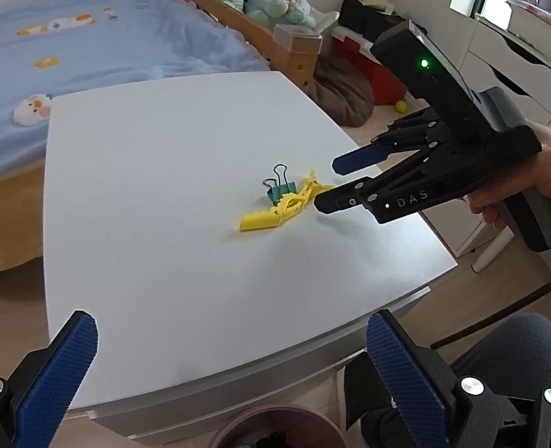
Query: Find the depth of the tabletop at (x=146, y=182).
Result: 28 cm
Query: Let me check the distance from the tabletop at (x=146, y=182) to the yellow clips at (x=280, y=212).
Result: 12 cm
Query: The yellow clips at (x=280, y=212) closer than 60 cm to the lens?
Result: Yes
Query: Which lies at the greater depth: pixel (x=379, y=284) or pixel (x=241, y=364)?
Result: Pixel (x=379, y=284)
Query: Pixel (x=85, y=422) or pixel (x=47, y=207), which one's closer?
Result: Pixel (x=47, y=207)
